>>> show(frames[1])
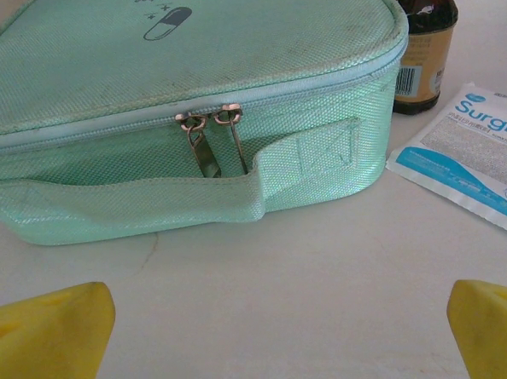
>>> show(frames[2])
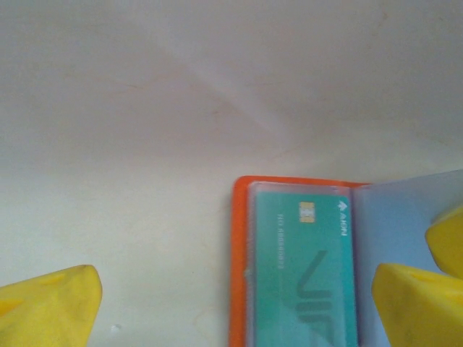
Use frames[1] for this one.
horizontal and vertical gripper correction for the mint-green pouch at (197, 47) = 4.2 centimetres left, 5.6 centimetres up
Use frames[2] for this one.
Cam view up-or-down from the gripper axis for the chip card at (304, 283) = down
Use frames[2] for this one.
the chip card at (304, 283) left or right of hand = right
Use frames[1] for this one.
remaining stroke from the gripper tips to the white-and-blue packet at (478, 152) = 11.8 centimetres
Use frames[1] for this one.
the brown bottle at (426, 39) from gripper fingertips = 18.0 centimetres
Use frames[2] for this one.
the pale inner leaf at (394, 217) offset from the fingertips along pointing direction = 5.9 centimetres
